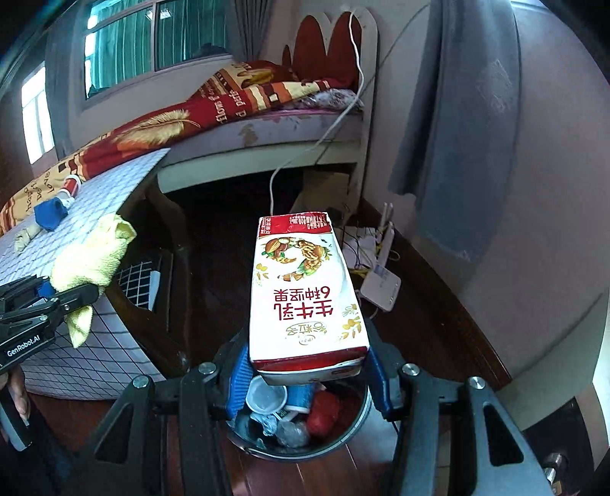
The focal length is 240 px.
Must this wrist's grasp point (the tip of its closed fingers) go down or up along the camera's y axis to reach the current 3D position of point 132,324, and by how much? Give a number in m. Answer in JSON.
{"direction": "down", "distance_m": 0.055}

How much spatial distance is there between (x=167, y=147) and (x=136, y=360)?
2.038ft

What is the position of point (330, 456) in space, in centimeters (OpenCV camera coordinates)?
(4.9, 41.8, 37.7)

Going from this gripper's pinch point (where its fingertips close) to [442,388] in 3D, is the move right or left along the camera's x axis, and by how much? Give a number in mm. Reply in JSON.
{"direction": "right", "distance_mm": 47}

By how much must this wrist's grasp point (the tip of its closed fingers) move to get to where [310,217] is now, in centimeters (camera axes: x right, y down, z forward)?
(0.1, -6.7, 2.4)

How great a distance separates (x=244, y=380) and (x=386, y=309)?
24.53 inches

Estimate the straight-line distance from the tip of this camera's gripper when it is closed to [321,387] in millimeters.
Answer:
406

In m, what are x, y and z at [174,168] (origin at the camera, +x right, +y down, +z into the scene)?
(-0.447, -0.318, 0.642)

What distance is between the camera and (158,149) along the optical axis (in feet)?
1.818

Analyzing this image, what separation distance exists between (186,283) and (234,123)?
519 mm

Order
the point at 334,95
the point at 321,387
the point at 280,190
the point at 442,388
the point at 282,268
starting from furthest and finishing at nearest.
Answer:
the point at 280,190 → the point at 334,95 → the point at 321,387 → the point at 282,268 → the point at 442,388

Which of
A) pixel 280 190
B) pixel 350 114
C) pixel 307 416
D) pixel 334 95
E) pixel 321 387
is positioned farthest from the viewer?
pixel 280 190

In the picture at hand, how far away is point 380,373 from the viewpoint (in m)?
0.075

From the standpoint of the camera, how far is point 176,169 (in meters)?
0.648

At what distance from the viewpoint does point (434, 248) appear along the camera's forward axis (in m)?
0.664

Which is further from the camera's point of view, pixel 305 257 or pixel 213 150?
pixel 213 150

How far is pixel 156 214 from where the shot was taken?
2.035 feet

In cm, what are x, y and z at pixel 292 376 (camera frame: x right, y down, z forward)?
(-0.7, 5.1, 9.8)

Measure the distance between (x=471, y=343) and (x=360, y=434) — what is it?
0.403 metres

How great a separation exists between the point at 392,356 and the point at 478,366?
0.666 metres

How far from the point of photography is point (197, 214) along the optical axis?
1064mm

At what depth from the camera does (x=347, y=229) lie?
88.2 cm

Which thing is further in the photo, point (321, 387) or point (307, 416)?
point (321, 387)

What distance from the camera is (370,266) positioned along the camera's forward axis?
762mm

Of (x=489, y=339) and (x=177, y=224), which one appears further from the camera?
(x=177, y=224)

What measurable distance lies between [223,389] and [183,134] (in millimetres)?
756

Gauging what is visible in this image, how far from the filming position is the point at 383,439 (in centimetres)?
39.8
